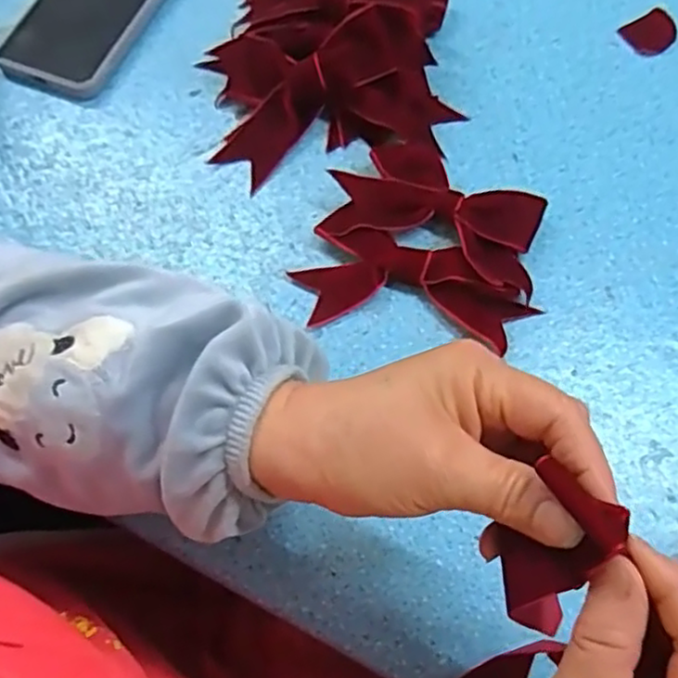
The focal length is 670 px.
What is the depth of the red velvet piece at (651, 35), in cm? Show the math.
Opposite edges: (629, 47), (674, 21)
Physical size ≈ 3.8 cm
Apparent size = √((674 - 629)² + (47 - 21)²) = 52 px
Distance from the camera = focal length · physical size / apparent size = 670 · 3.8 / 52 = 49.0 cm
